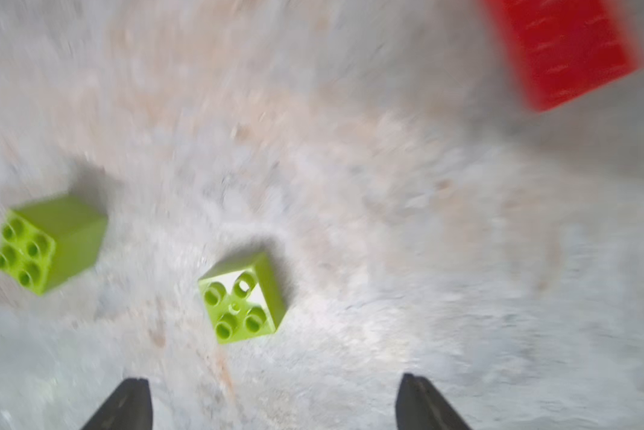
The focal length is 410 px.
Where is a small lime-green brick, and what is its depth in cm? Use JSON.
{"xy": [242, 298], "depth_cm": 19.2}
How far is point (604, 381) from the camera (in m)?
0.167
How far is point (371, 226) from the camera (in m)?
0.187
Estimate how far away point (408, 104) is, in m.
0.175
